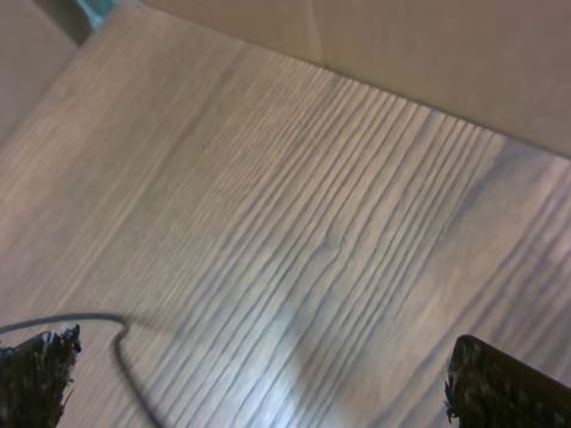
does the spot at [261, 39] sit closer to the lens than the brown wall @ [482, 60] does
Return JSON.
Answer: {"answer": false}
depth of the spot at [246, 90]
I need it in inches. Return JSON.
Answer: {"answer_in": 12.0}
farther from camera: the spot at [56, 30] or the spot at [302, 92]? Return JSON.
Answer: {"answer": "spot at [56, 30]"}
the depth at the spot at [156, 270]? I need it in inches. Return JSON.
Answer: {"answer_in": 10.8}
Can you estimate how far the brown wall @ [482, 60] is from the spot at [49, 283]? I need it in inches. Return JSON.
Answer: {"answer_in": 13.0}
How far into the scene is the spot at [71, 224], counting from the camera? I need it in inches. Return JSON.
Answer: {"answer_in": 11.9}
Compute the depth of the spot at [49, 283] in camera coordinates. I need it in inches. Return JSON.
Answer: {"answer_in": 11.4}
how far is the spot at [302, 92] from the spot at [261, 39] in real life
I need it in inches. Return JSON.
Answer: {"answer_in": 2.4}
